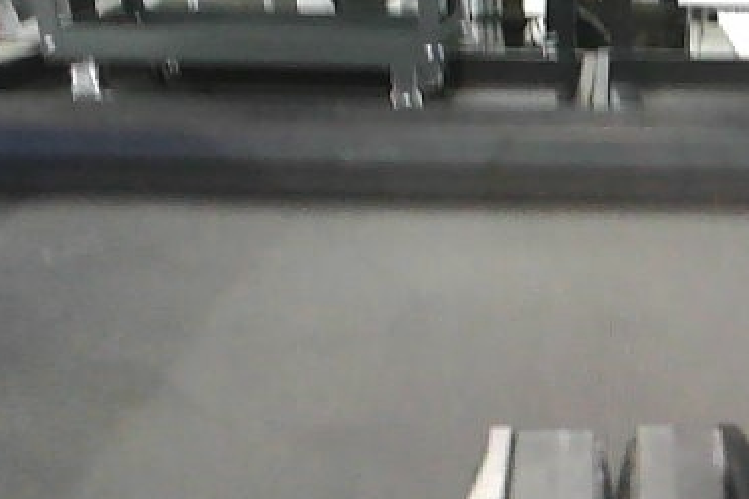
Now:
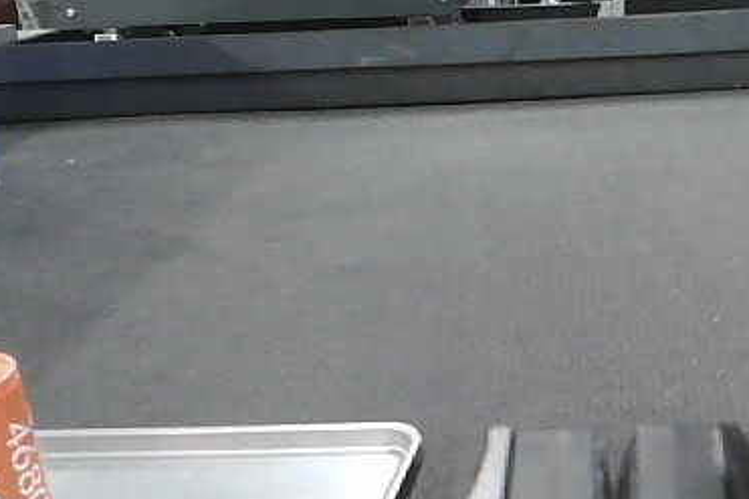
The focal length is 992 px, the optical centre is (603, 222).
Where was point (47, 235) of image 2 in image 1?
[23, 362]
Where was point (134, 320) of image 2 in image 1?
[109, 493]
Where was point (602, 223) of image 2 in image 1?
[576, 387]
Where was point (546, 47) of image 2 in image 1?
[529, 154]
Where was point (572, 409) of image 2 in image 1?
out of view
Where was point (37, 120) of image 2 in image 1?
[14, 192]
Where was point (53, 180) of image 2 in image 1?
[29, 283]
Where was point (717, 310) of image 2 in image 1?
out of view
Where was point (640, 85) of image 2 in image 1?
[621, 196]
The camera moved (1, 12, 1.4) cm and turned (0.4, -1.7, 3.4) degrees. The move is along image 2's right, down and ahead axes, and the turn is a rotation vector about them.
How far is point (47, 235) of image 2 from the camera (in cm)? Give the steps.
In image 1: (23, 362)
Lens distortion: small
With the camera's turn undone = (23, 362) rotated by (-0.4, 1.7, -3.4) degrees = (71, 399)
Shift in y = 399 - 235 = 164 px
Pixels from centre = 399 - 222 = 177 px
Depth = (focal length * move down - pixels from centre * move ahead) / shift = (992 * 12 - 177 * 1.4) / 164 = (11904 - 247.8) / 164 = 11656.2 / 164 = 71.1 cm
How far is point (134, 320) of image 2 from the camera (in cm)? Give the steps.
In image 1: (109, 493)
Lens distortion: small
With the camera's turn undone = (109, 493) rotated by (-0.4, 1.7, -3.4) degrees = (161, 524)
Shift in y = 524 - 320 = 204 px
Pixels from centre = 524 - 222 = 302 px
Depth = (focal length * move down - pixels from centre * move ahead) / shift = (992 * 12 - 302 * 1.4) / 204 = (11904 - 422.8) / 204 = 11481.2 / 204 = 56.3 cm
